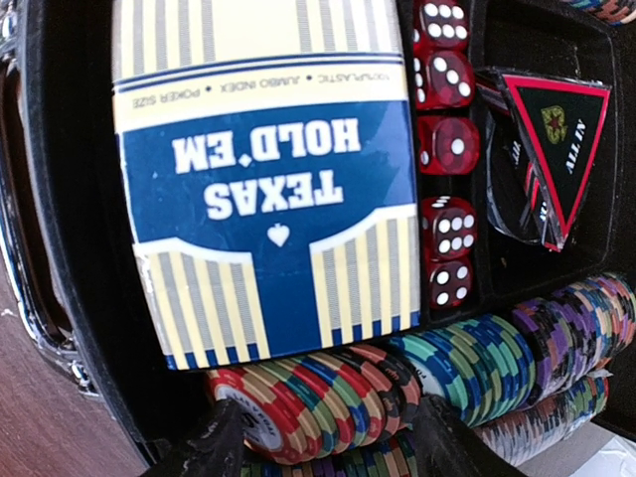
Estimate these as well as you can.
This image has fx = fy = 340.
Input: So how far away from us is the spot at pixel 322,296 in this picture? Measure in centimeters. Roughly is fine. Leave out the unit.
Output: 8
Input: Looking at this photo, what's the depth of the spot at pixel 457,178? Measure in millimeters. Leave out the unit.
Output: 95
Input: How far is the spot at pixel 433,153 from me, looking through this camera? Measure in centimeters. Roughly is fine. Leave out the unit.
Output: 8
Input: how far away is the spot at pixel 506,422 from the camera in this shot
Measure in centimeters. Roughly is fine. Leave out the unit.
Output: 10
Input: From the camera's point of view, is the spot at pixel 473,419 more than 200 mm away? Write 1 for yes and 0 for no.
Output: 0
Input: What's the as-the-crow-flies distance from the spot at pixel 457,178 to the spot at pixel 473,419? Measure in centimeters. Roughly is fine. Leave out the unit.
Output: 7
